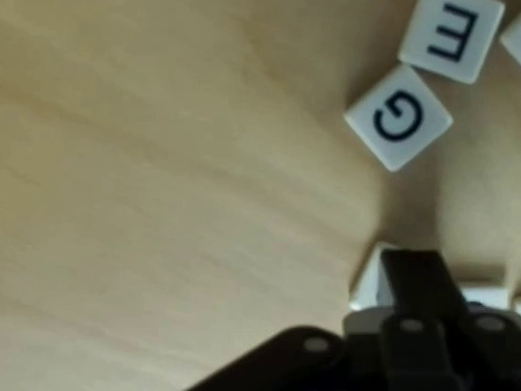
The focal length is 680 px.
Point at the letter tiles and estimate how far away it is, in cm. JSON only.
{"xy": [453, 30], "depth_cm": 15.0}
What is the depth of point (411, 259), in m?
0.16
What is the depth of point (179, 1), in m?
0.15
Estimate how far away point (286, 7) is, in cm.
15.1
